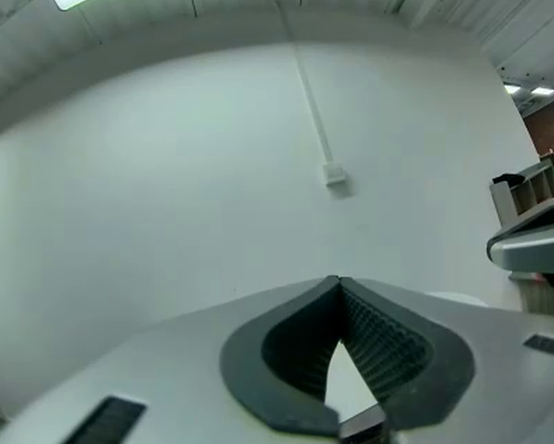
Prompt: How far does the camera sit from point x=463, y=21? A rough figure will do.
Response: 69 cm

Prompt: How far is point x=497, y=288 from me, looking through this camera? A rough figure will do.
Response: 66 cm

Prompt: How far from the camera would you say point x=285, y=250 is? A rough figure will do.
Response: 71 cm

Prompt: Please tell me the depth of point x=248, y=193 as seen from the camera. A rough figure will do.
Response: 72 cm

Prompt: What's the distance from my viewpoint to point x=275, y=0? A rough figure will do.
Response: 75 cm

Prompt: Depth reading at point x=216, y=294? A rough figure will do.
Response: 70 cm

